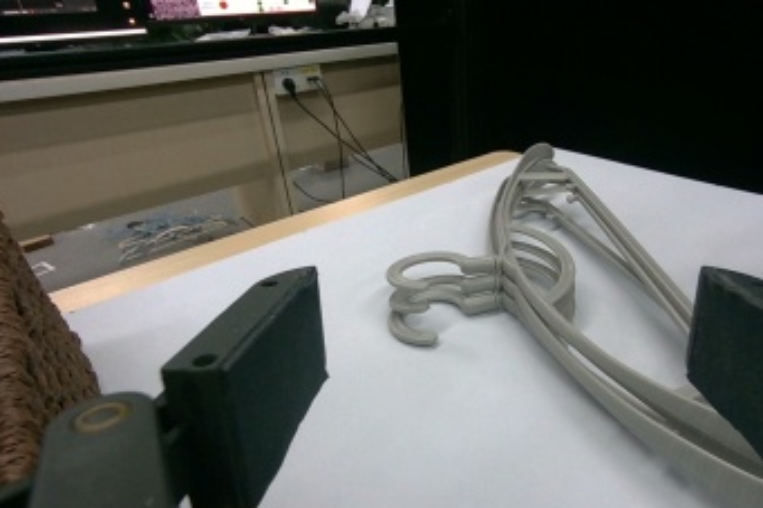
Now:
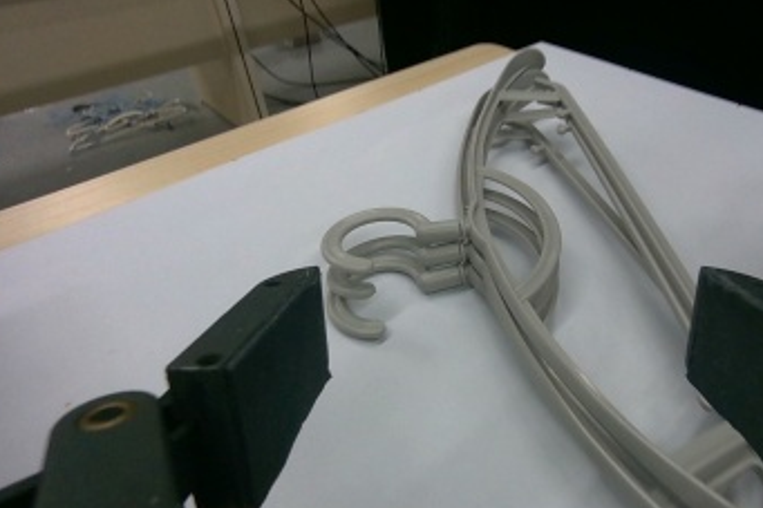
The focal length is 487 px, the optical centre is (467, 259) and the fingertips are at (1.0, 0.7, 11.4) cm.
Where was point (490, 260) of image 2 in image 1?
[521, 282]
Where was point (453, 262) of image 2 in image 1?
[489, 290]
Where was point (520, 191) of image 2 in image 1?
[540, 238]
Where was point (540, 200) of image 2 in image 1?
[558, 245]
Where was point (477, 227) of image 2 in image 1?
[508, 259]
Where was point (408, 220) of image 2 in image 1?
[452, 258]
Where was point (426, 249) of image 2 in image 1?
[467, 280]
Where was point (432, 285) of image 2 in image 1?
[473, 308]
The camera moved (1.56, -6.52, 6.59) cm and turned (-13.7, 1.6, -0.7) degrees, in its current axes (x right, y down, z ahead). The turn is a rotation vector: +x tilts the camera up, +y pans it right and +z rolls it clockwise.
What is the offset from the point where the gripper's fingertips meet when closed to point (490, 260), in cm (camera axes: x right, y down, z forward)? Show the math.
In image 1: (521, 282)
Lens distortion: small
With the camera's turn undone = (521, 282) rotated by (13.7, -1.6, 0.7) degrees = (508, 165)
Parallax in y = 165 - 260 = -95 px
Pixels from centre = 165 - 259 = -94 px
Depth = (focal length * move down - pixels from centre * move ahead) / parallax = (487 * (-6.52) - (-94) * 6.59) / (-95) = (-3175.24 - (-619.46)) / (-95) = -2555.78 / (-95) = 26.9 cm
Right of the camera = (x - centre x) * depth / focal length = (490 - 467) * 26.9 / 487 = 1.3 cm
Down from the camera = (y - centre y) * depth / focal length = (260 - 259) * 26.9 / 487 = 0.1 cm
Offset = (right, down, depth) - fingertips = (1.3, 0.1, 26.9) - (1.0, 0.7, 11.4) = (0.3, -0.6, 15.5) cm
Between the fingers? no
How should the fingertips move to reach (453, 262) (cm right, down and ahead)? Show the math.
In image 1: (489, 290)
Lens distortion: small
With the camera's turn undone = (489, 290) rotated by (13.7, -1.6, 0.7) degrees = (476, 173)
Parallax in y = 173 - 262 = -89 px
Pixels from centre = 173 - 259 = -86 px
Depth = (focal length * move down - pixels from centre * move ahead) / parallax = (487 * (-6.52) - (-86) * 6.59) / (-89) = (-3175.24 - (-566.74)) / (-89) = -2608.5 / (-89) = 29.3 cm
Right of the camera = (x - centre x) * depth / focal length = (453 - 467) * 29.3 / 487 = -0.8 cm
Down from the camera = (y - centre y) * depth / focal length = (262 - 259) * 29.3 / 487 = 0.2 cm
Offset = (right, down, depth) - fingertips = (-0.8, 0.2, 29.3) - (1.0, 0.7, 11.4) = (-1.8, -0.5, 17.9) cm
Between the fingers? no
